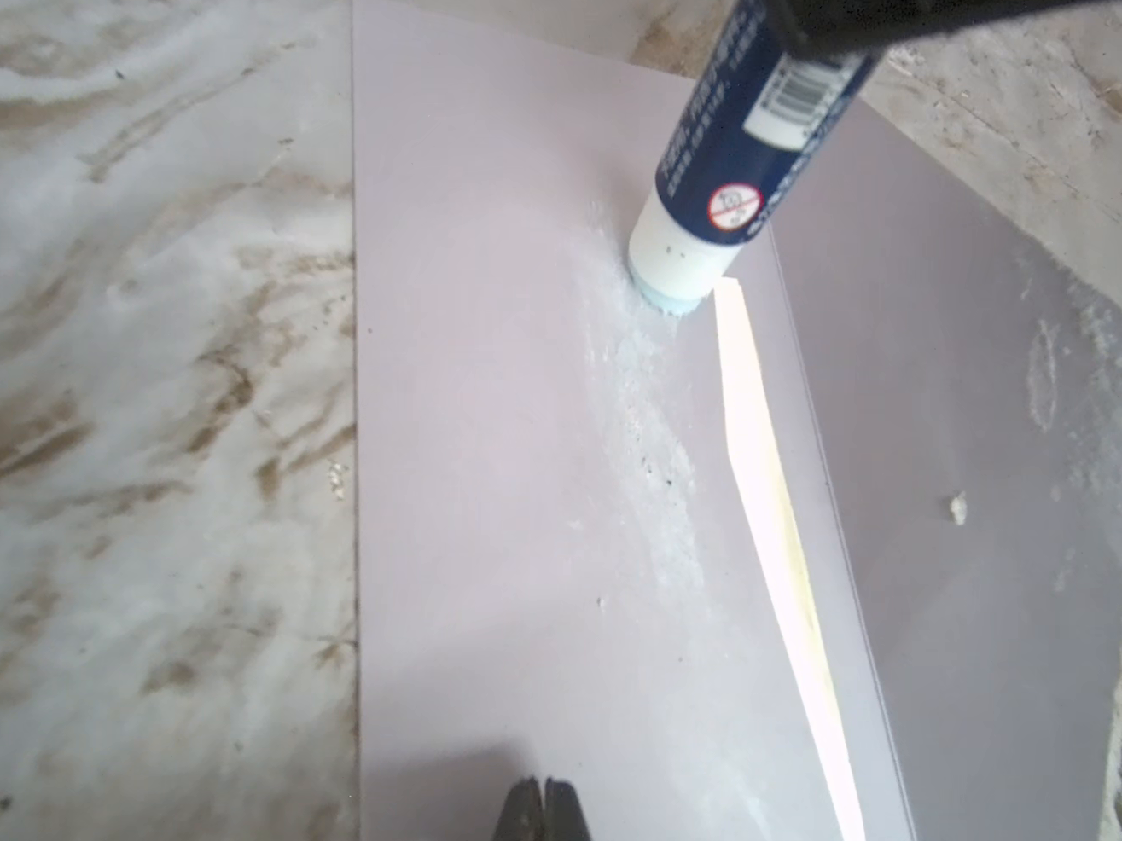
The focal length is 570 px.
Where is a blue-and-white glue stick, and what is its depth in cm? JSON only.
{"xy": [764, 107], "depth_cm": 9.8}
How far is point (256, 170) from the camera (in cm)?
11.8
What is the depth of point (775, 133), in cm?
10.1
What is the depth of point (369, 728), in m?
0.096
